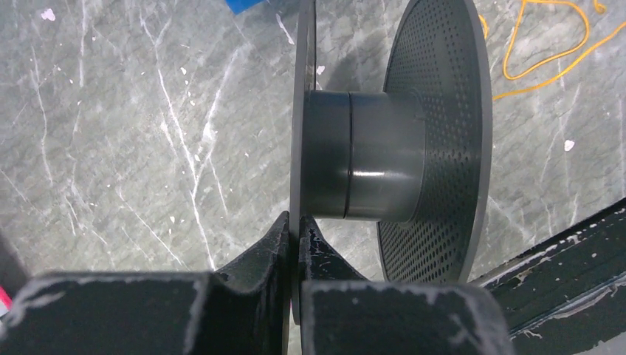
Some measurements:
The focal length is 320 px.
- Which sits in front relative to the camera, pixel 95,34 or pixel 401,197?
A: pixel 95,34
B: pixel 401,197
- B: pixel 401,197
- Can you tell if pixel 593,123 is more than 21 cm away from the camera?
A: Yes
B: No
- A: Yes
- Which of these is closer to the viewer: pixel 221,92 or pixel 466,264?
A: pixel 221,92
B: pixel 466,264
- B: pixel 466,264
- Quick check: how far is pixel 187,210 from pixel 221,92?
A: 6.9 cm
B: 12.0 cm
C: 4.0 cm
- B: 12.0 cm
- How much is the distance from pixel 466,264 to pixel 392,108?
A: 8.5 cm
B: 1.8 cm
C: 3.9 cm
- A: 8.5 cm
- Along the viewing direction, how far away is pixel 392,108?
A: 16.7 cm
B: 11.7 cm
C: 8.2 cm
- A: 16.7 cm
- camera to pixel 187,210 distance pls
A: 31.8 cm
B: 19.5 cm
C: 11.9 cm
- A: 31.8 cm
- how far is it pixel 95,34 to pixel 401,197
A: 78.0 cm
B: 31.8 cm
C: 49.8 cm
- B: 31.8 cm
